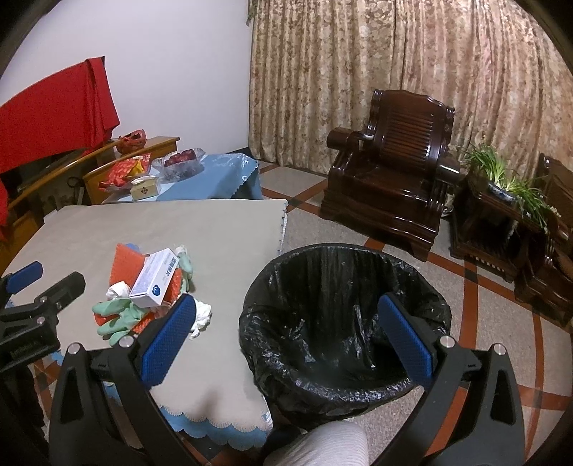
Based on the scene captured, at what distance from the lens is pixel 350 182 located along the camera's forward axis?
1.306m

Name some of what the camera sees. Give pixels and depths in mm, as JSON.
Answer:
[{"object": "black-lined bin", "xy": [343, 318], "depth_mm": 445}]

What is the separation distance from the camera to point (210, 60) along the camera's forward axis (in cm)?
166.0

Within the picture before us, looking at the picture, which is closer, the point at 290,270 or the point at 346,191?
the point at 290,270

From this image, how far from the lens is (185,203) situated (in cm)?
68.6

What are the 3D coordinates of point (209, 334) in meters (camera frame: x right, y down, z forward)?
(-0.130, 0.164, 0.321)

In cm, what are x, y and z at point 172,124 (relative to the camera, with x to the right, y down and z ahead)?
(-111.7, -107.4, 172.3)

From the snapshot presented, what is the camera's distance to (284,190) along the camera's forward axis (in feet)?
6.394

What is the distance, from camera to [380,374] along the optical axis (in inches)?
13.75

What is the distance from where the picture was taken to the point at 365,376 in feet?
1.194

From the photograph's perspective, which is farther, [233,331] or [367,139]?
[367,139]

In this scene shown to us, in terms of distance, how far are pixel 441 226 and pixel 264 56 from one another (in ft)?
8.465

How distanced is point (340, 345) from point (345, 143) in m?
1.150

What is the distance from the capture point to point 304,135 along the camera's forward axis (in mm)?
2220

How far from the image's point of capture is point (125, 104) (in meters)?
1.220

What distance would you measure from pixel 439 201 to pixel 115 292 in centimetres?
141.0

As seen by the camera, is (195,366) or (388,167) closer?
(195,366)

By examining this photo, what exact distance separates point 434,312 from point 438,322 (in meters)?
0.020
